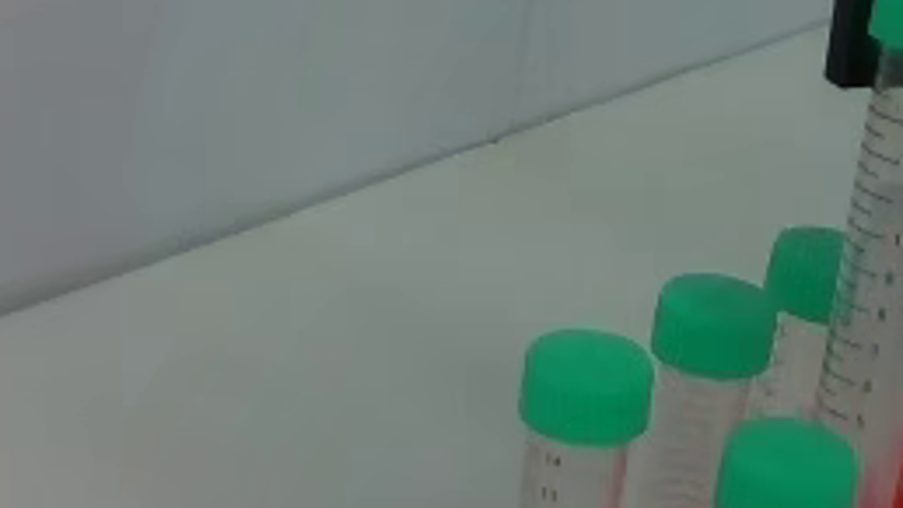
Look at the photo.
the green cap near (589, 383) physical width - 0.8 inches.
